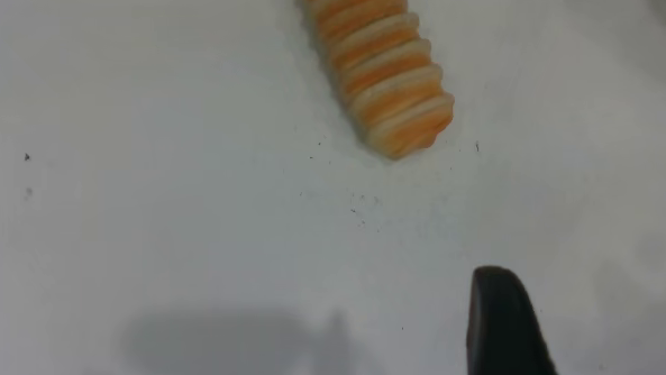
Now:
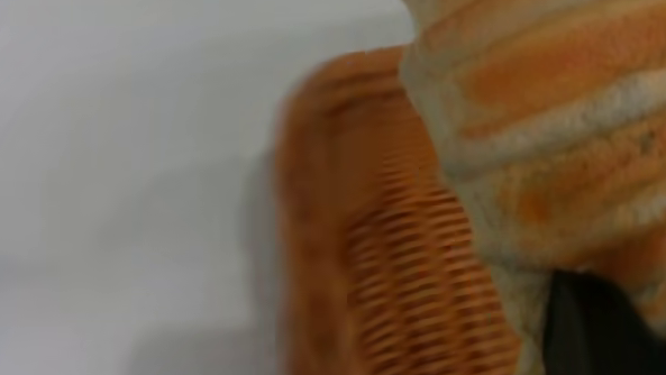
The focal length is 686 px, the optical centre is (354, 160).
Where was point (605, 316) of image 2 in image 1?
on the gripper
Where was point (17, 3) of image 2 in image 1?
out of view
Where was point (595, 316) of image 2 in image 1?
on the gripper
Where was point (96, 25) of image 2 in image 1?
out of view
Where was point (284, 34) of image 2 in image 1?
out of view
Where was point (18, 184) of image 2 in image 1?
out of view
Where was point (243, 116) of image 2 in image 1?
out of view
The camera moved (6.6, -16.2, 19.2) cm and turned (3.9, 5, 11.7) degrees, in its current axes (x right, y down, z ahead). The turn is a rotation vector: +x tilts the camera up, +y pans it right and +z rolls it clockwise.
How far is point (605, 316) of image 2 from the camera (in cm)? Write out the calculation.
Same point in image 1: it moves with the camera, so can't triangulate
Estimated depth ~ 10.5 cm
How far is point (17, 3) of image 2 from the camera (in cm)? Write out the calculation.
Same point in image 1: out of view, so can't triangulate
Estimated depth ~ 32.0 cm
